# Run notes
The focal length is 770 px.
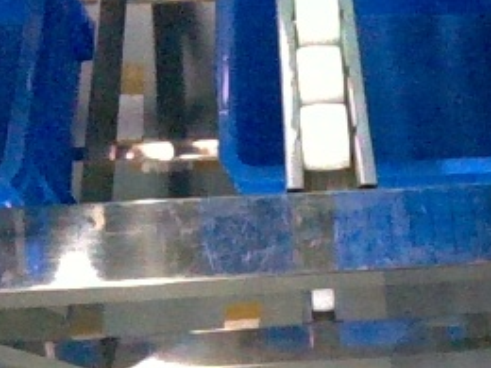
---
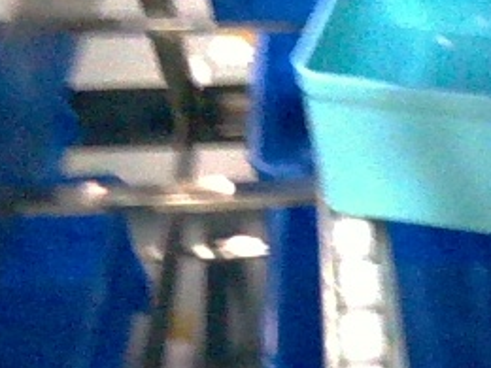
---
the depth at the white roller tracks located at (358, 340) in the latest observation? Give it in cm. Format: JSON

{"answer_cm": 38.6}

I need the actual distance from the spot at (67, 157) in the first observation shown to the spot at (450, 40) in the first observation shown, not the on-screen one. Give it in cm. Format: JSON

{"answer_cm": 42.1}

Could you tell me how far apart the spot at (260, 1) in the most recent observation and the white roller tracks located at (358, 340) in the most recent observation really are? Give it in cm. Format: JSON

{"answer_cm": 36.3}

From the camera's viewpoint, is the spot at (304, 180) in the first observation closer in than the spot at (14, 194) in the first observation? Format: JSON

{"answer": true}

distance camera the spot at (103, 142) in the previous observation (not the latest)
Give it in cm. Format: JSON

{"answer_cm": 88.5}

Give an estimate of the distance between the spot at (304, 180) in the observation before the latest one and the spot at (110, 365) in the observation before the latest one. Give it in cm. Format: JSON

{"answer_cm": 47.1}

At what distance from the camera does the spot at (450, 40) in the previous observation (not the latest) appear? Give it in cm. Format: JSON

{"answer_cm": 84.4}

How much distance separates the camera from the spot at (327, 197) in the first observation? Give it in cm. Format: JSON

{"answer_cm": 34.0}

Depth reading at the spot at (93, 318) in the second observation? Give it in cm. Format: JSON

{"answer_cm": 70.7}

